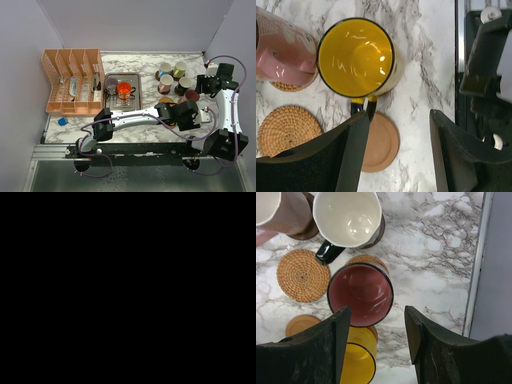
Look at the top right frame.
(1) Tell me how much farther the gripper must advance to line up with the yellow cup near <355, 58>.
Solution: About 15.0cm
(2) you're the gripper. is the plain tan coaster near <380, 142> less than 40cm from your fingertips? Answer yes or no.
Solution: Yes
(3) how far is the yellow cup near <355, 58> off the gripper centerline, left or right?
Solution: Left: 6.9cm
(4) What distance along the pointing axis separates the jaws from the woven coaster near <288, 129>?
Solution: About 8.0cm
